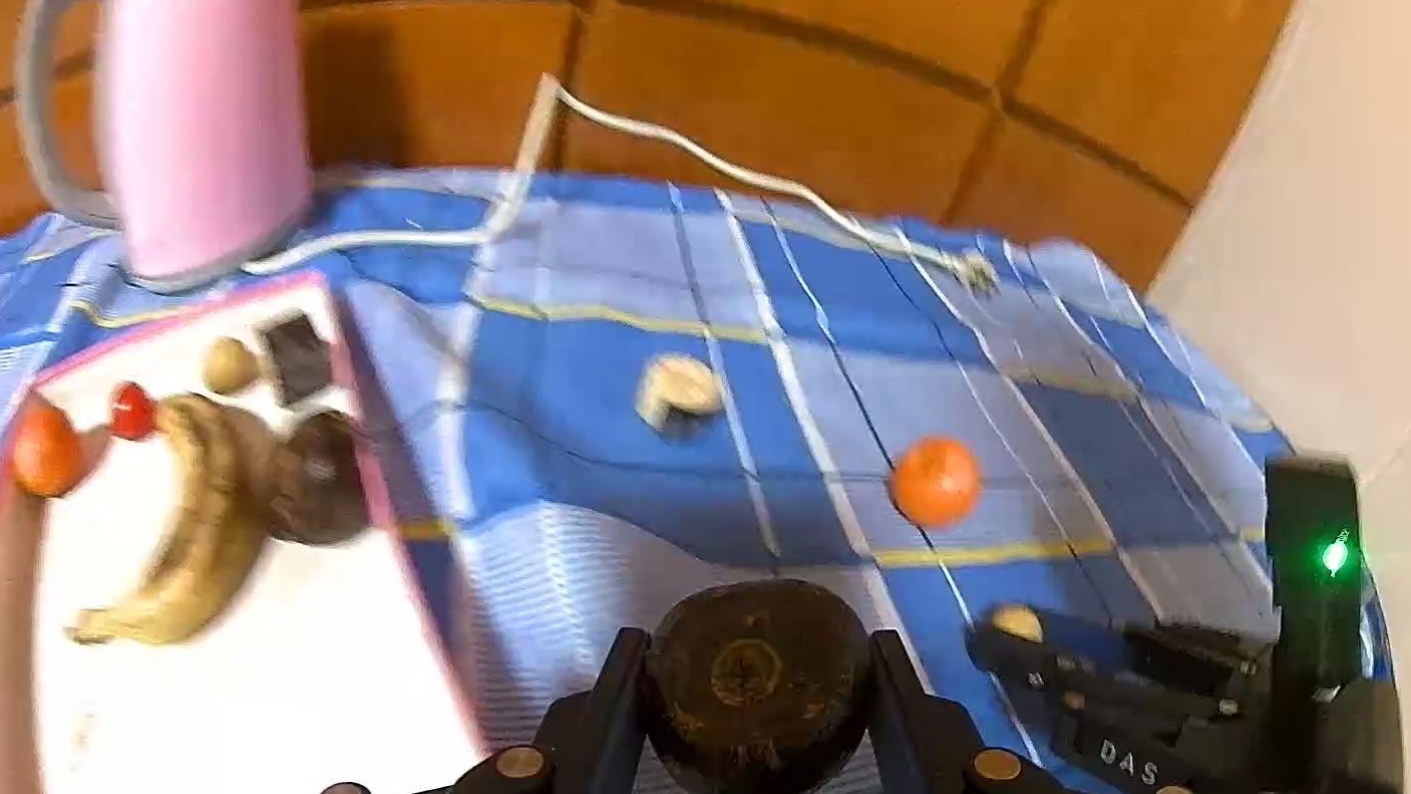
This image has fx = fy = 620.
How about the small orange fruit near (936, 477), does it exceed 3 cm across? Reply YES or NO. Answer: YES
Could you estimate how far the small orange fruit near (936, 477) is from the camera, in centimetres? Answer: 26.0
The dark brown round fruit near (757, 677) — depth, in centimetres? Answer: 10.0
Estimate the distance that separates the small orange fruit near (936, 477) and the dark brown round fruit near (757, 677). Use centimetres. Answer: 18.1
